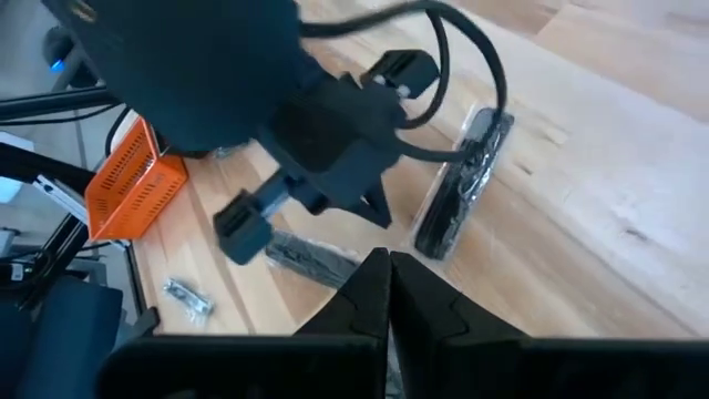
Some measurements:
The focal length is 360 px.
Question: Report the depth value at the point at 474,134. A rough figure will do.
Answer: Roughly 0.29 m.

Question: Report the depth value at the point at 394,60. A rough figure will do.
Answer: Roughly 0.23 m.

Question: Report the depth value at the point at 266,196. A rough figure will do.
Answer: Roughly 0.23 m.

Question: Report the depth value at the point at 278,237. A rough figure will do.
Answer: Roughly 0.36 m.

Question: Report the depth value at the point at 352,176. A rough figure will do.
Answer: Roughly 0.18 m.

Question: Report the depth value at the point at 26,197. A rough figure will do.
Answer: Roughly 3.19 m.

